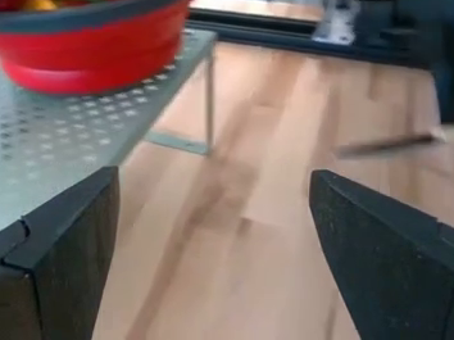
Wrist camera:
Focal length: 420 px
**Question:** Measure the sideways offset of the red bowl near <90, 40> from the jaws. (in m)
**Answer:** Left: 0.061 metres.

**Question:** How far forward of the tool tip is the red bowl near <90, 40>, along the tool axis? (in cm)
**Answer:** ~14.0 centimetres.

